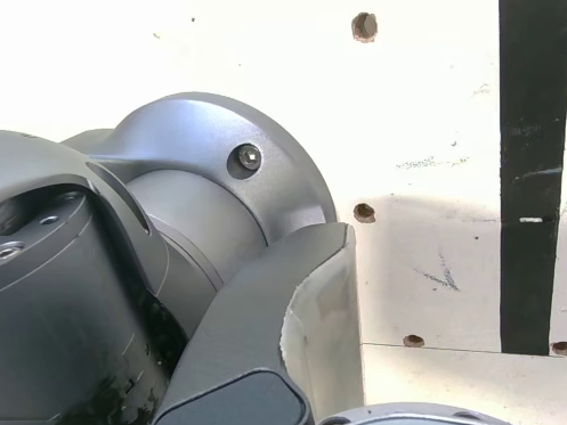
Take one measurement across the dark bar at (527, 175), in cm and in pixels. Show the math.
Real size ≈ 2.0 cm
Endpoints: (500, 175), (561, 175)
Size in pixels = 561 - 500 = 61 px
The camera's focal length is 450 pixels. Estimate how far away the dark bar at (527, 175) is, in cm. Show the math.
Distance from the camera = focal length * real size / size in pixels = 450 * 2.0 / 61 = 14.8 cm
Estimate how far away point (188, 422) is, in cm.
7.0
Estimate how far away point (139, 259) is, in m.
0.11
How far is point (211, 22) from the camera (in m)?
0.15
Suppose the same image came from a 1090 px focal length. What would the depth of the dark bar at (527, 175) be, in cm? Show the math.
Distance from the camera = focal length * real size / size in pixels = 1090 * 2.0 / 61 = 35.7 cm
